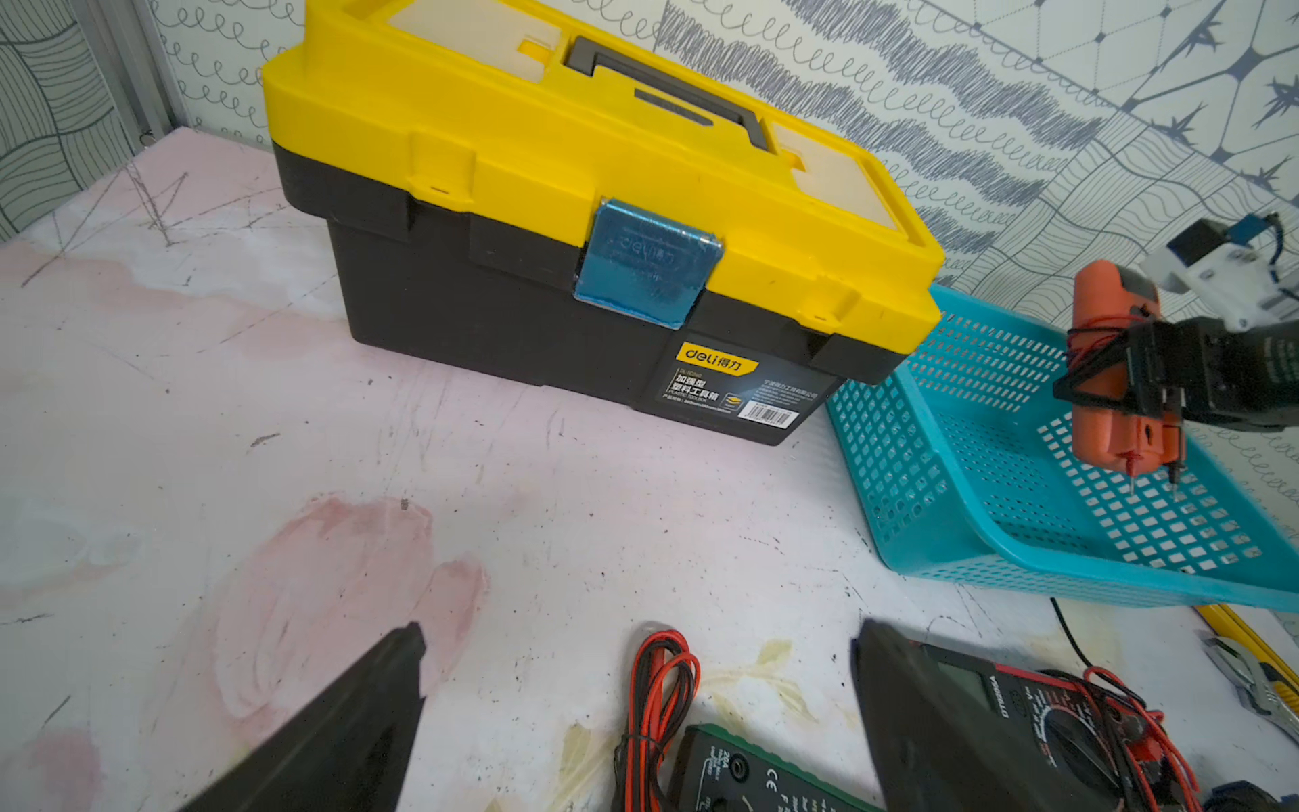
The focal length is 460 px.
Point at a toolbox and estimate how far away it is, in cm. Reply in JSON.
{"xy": [597, 229], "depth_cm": 22.2}
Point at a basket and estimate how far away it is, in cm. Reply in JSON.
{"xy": [1003, 503], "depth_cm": 43.3}
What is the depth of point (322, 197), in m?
0.213
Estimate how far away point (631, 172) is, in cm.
21.4
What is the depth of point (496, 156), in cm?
20.4
